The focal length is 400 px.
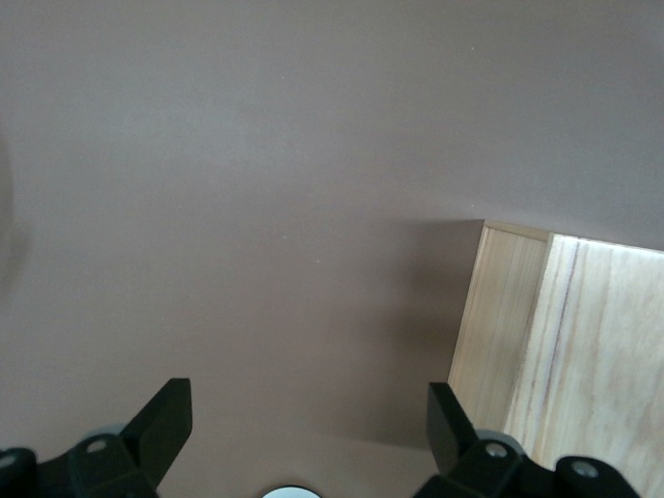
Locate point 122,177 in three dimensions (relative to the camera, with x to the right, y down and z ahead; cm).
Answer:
(-33.7, -12.0, 63.5)

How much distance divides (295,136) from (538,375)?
0.47 m

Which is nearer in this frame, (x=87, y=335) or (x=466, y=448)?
(x=466, y=448)

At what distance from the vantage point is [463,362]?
2.082ft

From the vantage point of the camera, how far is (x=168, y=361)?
67.8cm

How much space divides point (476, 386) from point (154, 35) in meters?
0.70

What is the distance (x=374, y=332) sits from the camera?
0.67m

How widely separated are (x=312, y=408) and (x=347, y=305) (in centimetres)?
19.0

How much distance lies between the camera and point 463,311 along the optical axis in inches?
25.99

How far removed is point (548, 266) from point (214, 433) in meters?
0.59

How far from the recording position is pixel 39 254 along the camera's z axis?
653 millimetres

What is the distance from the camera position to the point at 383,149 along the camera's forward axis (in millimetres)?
625

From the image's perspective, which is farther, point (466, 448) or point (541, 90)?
point (541, 90)

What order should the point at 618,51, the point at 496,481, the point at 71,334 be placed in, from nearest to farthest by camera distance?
the point at 496,481 < the point at 618,51 < the point at 71,334

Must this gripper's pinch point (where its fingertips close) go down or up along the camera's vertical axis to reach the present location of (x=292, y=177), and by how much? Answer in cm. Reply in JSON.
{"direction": "up", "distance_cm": 18.1}

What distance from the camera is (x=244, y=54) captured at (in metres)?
0.61

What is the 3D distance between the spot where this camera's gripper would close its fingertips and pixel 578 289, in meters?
0.39

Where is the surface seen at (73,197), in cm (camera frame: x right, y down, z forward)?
(-42.1, -9.0, 64.0)

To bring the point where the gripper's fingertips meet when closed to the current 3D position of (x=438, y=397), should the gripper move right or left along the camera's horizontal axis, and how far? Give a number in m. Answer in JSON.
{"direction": "right", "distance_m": 0.047}

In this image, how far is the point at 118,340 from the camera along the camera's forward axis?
0.67 meters

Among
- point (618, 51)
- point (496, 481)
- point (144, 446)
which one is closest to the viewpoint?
point (496, 481)

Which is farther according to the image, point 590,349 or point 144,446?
point 590,349

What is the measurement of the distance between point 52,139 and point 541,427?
80.0 centimetres

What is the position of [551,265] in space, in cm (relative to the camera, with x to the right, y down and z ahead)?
(23.5, 1.3, 43.4)

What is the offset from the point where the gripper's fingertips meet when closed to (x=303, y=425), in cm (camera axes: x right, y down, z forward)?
(-4.5, 23.5, 52.7)

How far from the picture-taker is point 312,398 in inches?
26.95

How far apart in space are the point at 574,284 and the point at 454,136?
0.29 meters
